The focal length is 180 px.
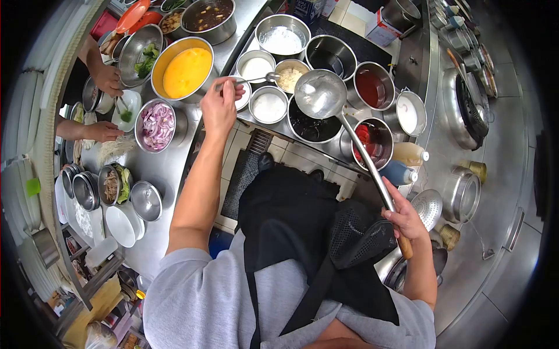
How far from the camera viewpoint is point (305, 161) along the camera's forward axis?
54.66 inches

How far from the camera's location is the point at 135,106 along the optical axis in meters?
0.467

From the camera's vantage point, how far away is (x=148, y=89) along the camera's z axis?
44.4 cm

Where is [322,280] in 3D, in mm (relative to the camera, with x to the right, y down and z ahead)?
(58, 128, 188)

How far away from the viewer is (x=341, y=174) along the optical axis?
1.402m

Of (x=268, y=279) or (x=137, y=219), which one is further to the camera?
(x=137, y=219)

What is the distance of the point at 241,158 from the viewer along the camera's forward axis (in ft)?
4.542

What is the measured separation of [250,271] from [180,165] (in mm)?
469

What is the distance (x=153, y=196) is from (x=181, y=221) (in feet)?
1.224

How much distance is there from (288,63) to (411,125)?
54.6cm

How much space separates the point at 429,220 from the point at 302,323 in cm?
95.7

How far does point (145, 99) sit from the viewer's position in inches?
17.97

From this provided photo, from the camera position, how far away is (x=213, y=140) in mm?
320

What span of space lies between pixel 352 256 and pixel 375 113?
24.35 inches

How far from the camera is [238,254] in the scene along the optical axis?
23.3 cm

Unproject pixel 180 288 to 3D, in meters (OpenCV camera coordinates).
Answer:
(-0.112, 0.132, 0.157)

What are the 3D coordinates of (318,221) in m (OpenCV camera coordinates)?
(0.084, 0.088, 0.334)

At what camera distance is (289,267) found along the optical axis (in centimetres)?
23.1

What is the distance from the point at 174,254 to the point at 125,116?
591mm
